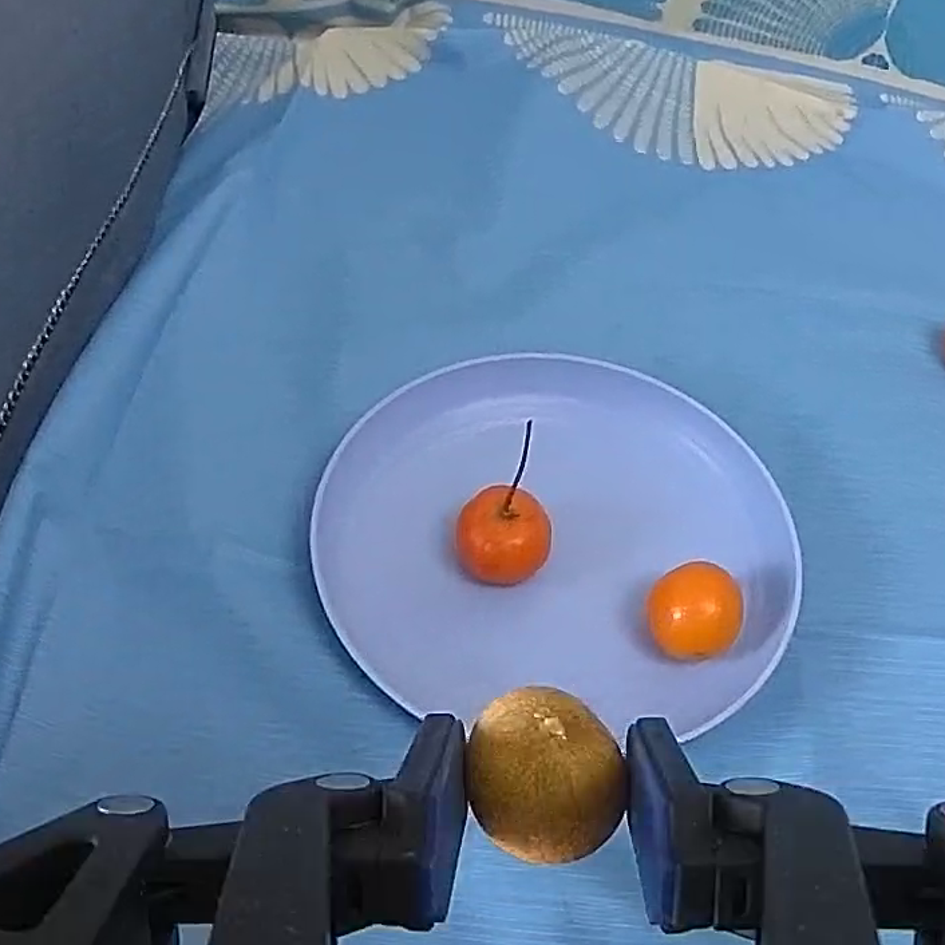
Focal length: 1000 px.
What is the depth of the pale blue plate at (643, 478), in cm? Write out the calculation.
True span ≈ 19.0 cm
Edges: (313, 515), (801, 570)
Span in pixels = √((801 − 313)² + (570 − 515)²) = 491 px
Distance = focal length × true span ÷ span in pixels = 1000 × 19.0 ÷ 491 = 38.7 cm
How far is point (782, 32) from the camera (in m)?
0.633
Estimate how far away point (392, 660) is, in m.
0.350
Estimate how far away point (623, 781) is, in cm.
13.4
